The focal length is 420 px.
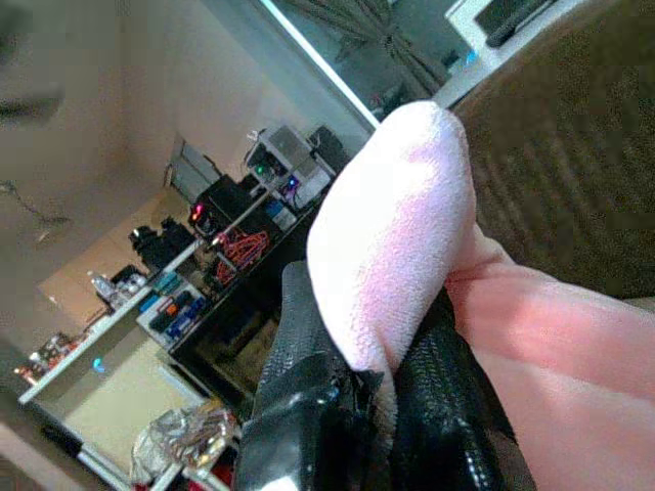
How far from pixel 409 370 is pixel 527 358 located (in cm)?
4.5

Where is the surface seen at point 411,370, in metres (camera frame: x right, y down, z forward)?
(0.013, 0.019, 0.062)

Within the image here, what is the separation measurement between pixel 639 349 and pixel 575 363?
0.013 meters

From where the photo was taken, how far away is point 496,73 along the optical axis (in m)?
0.642

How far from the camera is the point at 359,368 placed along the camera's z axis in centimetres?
6.0

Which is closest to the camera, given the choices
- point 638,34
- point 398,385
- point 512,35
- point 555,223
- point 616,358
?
point 398,385

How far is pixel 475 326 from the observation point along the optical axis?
0.334ft

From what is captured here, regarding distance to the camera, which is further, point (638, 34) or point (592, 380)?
point (638, 34)

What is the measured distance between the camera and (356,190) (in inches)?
2.75

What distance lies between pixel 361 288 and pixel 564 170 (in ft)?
1.933

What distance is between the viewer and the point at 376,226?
0.065 metres

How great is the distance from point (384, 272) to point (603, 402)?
6.0 centimetres

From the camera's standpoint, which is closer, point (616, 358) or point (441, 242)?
point (441, 242)

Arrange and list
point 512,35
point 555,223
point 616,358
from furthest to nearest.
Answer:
point 512,35 > point 555,223 > point 616,358

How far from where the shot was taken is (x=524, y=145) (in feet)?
1.946

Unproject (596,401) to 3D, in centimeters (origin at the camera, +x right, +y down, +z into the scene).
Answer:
(5.5, 3.3, 8.6)

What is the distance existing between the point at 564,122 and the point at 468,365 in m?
0.579

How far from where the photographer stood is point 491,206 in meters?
0.659

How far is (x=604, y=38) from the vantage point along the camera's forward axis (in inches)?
18.84

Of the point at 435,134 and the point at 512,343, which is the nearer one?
the point at 435,134

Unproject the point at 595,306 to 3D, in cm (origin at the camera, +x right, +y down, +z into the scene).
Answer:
(6.2, 1.5, 9.7)

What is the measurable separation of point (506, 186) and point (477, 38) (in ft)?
3.233

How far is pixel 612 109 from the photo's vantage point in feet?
1.577
